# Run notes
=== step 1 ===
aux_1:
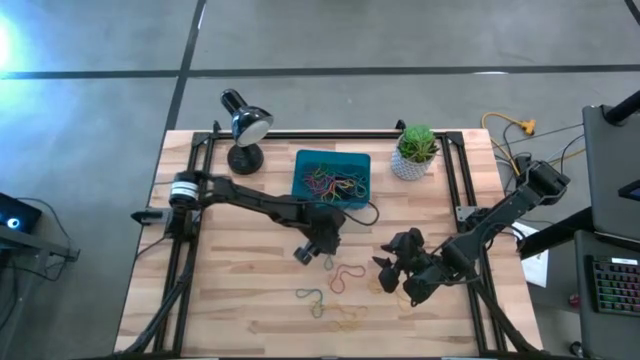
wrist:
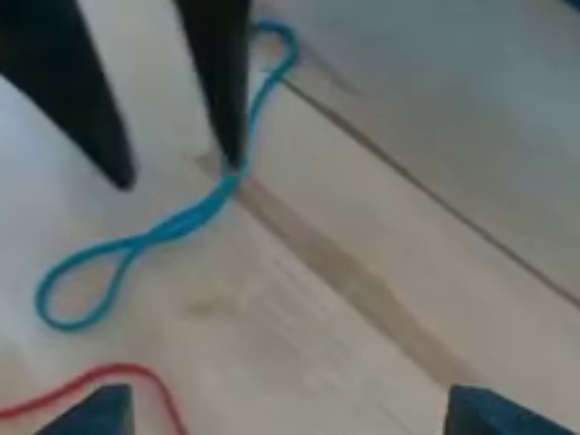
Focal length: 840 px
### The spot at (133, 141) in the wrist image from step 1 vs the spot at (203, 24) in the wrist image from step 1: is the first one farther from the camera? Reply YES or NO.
YES

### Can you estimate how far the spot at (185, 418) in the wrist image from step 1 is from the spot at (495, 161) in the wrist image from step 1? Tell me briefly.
Straight line: 127 mm.

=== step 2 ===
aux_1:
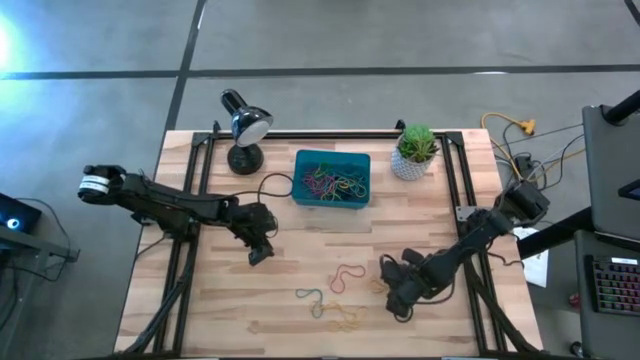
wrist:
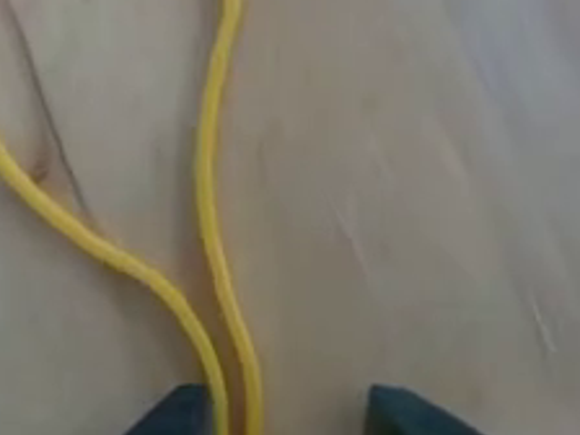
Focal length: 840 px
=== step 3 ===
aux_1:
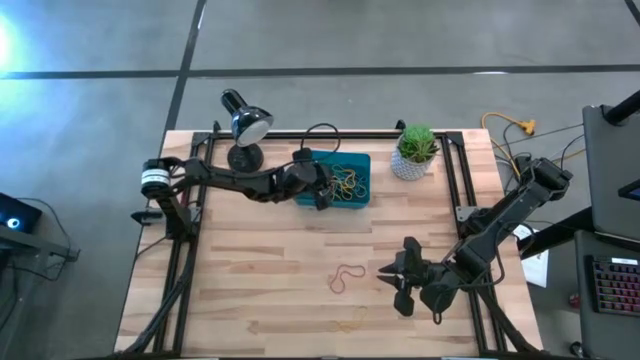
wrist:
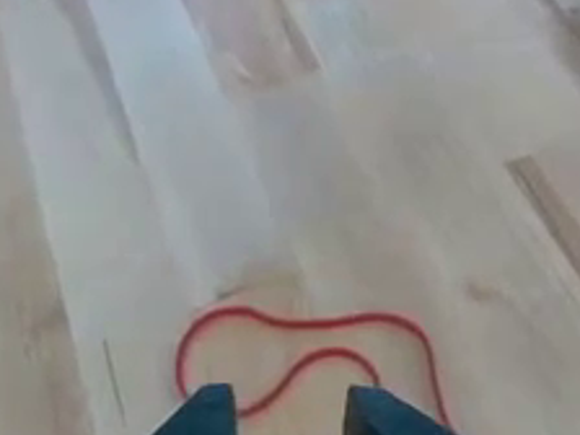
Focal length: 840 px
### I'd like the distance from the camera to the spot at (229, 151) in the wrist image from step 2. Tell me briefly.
About 88 mm from the camera.

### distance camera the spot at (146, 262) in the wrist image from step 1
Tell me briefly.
About 279 mm.

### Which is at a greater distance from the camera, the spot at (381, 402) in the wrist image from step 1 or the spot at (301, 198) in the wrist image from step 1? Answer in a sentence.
I think the spot at (301, 198) in the wrist image from step 1.

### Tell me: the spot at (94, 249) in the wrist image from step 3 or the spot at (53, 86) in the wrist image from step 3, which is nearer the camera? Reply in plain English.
Closer: the spot at (94, 249) in the wrist image from step 3

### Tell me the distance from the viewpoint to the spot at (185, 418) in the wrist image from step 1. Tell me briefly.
246 mm from the camera.

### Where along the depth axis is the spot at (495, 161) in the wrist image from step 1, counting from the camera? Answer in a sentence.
The depth is 277 mm.

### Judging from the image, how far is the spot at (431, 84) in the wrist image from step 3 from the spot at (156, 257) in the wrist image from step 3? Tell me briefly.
Approximately 136 mm.

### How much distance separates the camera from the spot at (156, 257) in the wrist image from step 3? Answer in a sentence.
It's roughly 328 mm from the lens.

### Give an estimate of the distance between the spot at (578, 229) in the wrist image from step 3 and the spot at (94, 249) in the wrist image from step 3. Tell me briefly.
About 183 mm, straight-line.

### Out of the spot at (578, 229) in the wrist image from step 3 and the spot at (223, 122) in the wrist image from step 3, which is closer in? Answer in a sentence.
The spot at (578, 229) in the wrist image from step 3 is closest.

